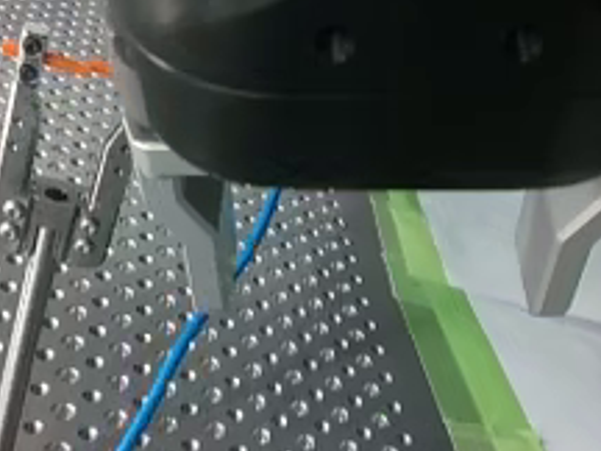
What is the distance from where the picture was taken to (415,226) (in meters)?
0.557

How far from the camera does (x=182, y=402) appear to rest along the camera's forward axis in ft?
1.158

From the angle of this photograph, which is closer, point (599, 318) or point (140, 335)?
point (140, 335)

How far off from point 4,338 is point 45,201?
0.147 metres

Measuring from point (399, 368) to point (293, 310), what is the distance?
2.43 inches

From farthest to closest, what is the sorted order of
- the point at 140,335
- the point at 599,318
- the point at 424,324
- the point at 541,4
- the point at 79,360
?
1. the point at 599,318
2. the point at 424,324
3. the point at 140,335
4. the point at 79,360
5. the point at 541,4

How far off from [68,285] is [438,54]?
335 millimetres

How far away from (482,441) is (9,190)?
263mm

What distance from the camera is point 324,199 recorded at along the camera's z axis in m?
0.545

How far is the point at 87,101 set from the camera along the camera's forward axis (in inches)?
21.60

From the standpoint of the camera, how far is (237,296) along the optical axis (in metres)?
0.426

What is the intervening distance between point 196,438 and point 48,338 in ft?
0.253

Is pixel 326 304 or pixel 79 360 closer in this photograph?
pixel 79 360

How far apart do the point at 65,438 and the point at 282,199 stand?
243mm

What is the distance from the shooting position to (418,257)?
20.66 inches

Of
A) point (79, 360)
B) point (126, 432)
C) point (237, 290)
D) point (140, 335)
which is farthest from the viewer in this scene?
point (237, 290)

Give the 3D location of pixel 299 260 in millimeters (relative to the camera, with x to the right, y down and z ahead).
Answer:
(-1, 20, 473)

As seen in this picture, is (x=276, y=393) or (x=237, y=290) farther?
(x=237, y=290)

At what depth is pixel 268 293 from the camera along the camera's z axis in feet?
1.437

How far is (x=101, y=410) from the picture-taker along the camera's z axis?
1.097ft

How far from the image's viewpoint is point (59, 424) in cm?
32.2

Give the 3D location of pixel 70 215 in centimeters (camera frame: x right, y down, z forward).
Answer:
(-6.2, -0.3, 22.9)

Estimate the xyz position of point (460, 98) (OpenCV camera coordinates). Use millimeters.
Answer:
(16, -13, 84)
